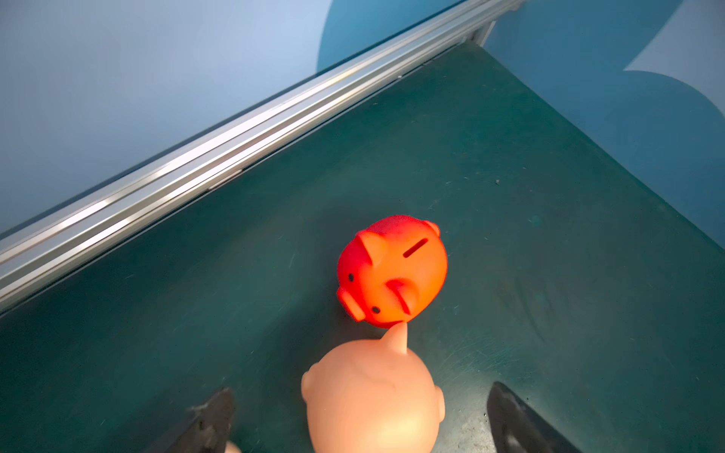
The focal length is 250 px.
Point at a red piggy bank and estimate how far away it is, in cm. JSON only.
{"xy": [394, 260], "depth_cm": 22.1}
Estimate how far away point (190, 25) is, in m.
0.241
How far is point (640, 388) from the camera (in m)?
0.314
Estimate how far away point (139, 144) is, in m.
0.287
